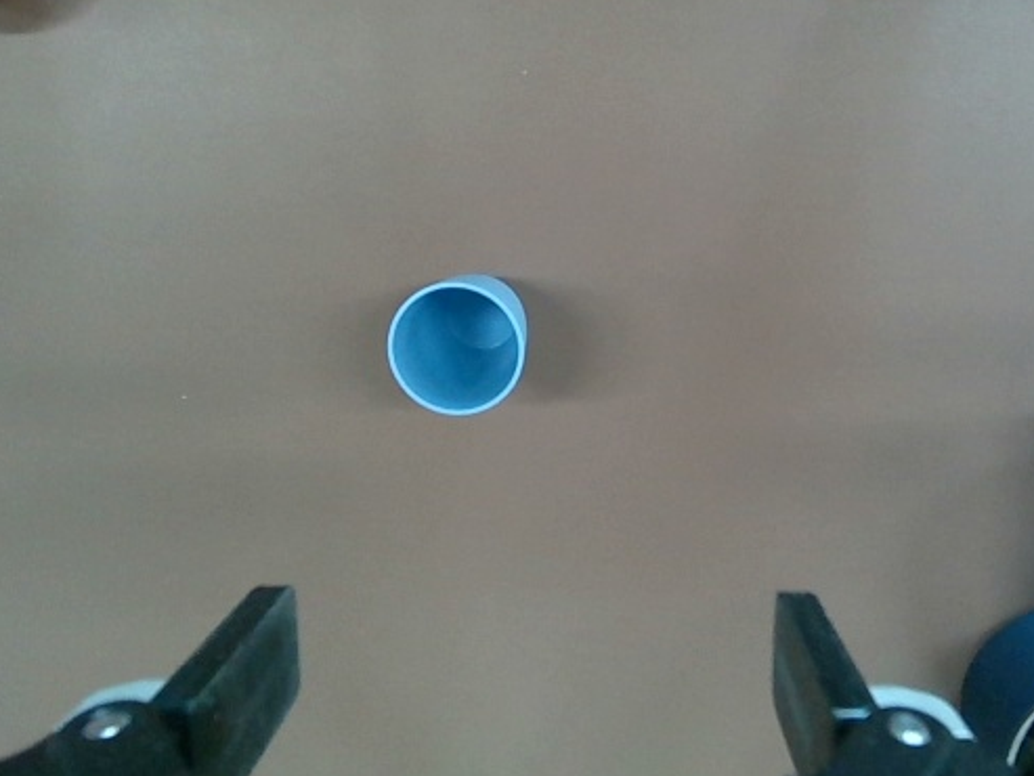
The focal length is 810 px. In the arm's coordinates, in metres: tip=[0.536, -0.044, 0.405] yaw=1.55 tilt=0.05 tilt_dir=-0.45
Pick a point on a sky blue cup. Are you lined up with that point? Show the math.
Sky blue cup: pixel (458, 332)
Going straight down, the gripper lands at: (588, 306)
Offset right in the picture ≈ -0.091 m
Offset up in the picture ≈ -0.017 m
Picture right, in the arm's axes = (cos(yaw), sin(yaw)) = (cos(1.55), sin(1.55)) = (0.021, 1.000)
Picture up, in the arm's axes = (-sin(yaw), cos(yaw)) = (-1.000, 0.021)
Move = offset right * picture right + offset up * picture up = -0.091 * (0.021, 1.000) + (-0.017) * (-1.000, 0.021) = (0.015, -0.091) m
Goal = tip + move = (0.536, -0.044) + (0.015, -0.091) = (0.551, -0.135) m
Length of the move = sqrt(0.015^2 + (-0.091)^2) = 0.092 m
Lined up (within 0.02 m)? 0.092 >= 0.02, so no
